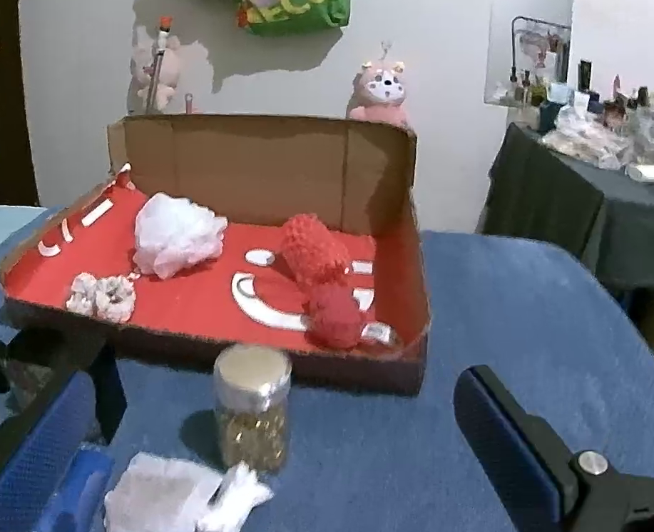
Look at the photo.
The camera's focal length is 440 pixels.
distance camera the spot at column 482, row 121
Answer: ~51.6 inches
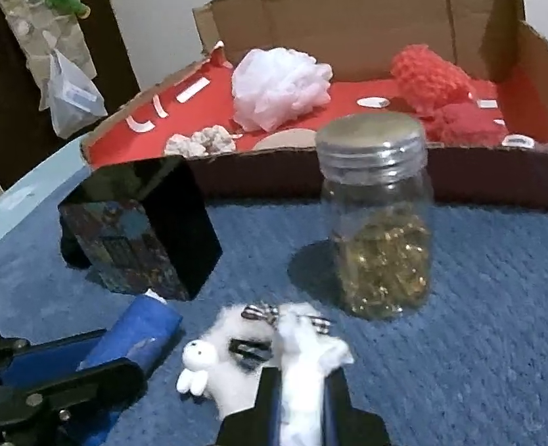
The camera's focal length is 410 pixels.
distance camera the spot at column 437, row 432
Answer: ~4.4 inches
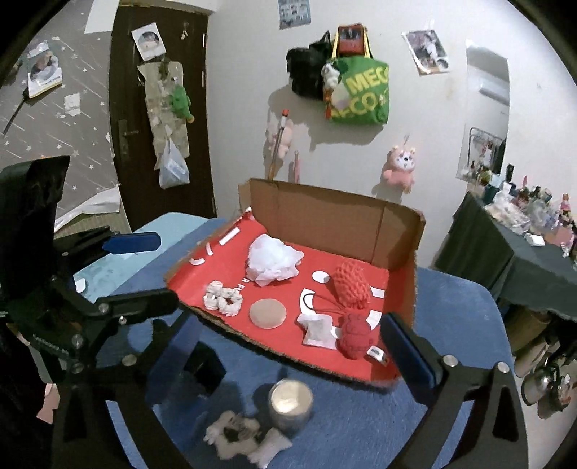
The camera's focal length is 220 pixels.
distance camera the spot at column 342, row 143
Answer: ~45.3 inches
